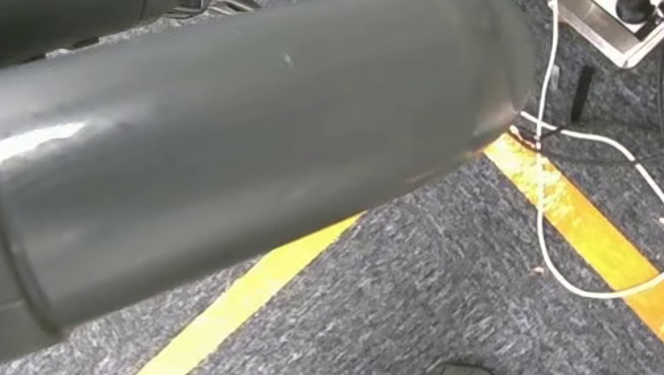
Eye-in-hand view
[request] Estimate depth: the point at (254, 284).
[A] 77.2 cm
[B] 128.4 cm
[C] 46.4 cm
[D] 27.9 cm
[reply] [A]
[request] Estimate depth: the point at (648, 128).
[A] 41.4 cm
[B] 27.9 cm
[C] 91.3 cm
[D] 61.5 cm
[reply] [D]
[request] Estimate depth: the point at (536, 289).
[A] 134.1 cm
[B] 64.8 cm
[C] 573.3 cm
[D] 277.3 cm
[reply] [B]
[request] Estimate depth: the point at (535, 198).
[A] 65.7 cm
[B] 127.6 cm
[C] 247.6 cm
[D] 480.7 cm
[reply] [A]
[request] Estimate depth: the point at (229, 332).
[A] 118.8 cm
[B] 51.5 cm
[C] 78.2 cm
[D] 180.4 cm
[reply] [C]
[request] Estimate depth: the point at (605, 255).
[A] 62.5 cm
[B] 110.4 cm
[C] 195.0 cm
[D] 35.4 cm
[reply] [A]
